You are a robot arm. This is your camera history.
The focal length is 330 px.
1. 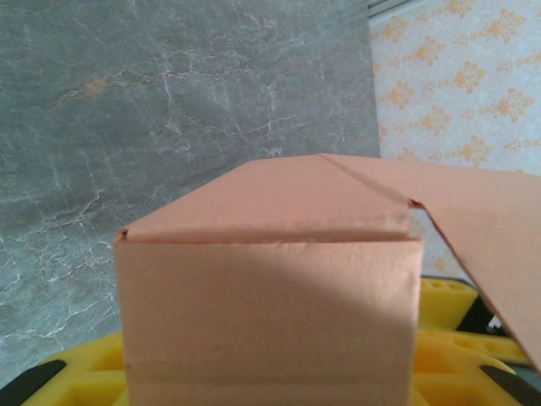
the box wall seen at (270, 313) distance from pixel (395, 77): 0.763 metres.
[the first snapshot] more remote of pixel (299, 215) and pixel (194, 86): Pixel (194, 86).
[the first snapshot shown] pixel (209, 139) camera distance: 0.309 metres.
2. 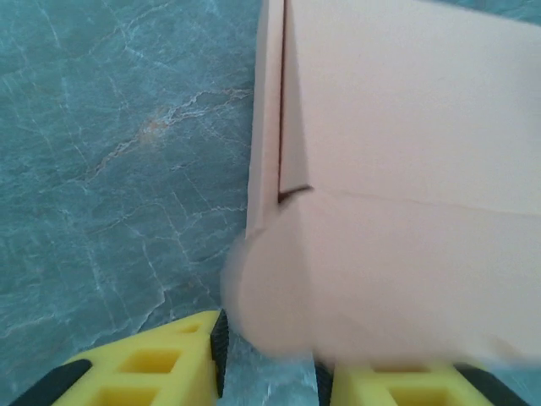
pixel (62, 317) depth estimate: 0.129 metres.
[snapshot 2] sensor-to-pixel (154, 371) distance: 0.072 metres.
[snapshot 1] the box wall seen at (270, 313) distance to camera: 0.046 metres.
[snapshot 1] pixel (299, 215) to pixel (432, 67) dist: 0.737 metres.
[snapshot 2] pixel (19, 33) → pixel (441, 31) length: 0.186 metres.
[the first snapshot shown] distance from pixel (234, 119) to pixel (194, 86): 0.054 metres.
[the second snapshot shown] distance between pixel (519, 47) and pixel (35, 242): 0.214 metres.
